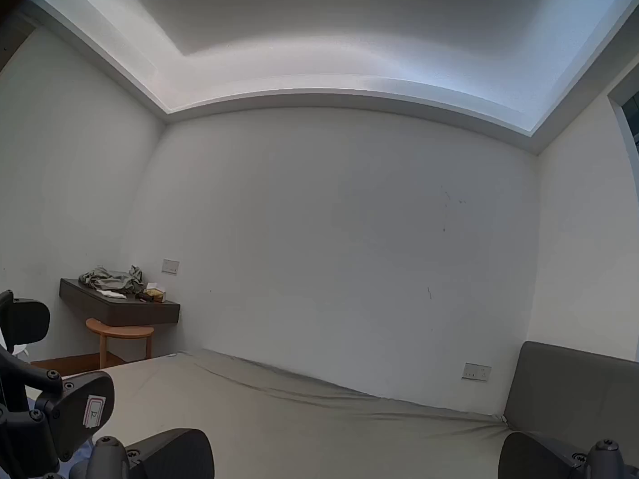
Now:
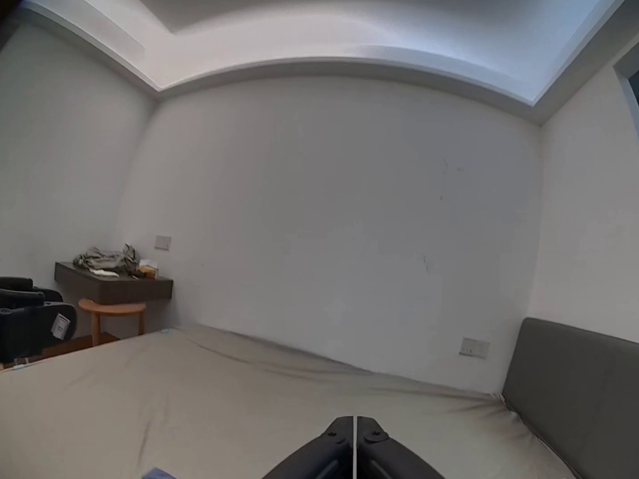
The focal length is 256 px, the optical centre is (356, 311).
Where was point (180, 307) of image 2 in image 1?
[187, 332]
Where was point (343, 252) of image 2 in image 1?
[349, 282]
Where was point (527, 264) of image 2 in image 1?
[525, 290]
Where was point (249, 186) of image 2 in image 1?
[257, 214]
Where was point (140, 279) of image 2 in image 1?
[147, 302]
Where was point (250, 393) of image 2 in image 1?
[264, 419]
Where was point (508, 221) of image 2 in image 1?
[507, 249]
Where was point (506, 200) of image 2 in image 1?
[505, 229]
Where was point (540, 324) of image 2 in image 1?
[540, 348]
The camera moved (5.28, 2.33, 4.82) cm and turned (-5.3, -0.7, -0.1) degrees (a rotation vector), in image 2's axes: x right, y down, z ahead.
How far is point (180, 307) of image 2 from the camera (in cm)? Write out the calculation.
Match in image 1: (187, 332)
Lens distortion: too large to triangulate
Depth by eye: about 151.6 cm
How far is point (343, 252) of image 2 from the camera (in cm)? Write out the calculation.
Match in image 1: (349, 282)
Lens distortion: small
Corrected for the turn = (349, 282) rotated by (5.3, 0.7, 0.1) degrees = (352, 258)
Disparity in x = 352 - 343 = 9 px, too small to triangulate
Depth by eye: about 138.3 cm
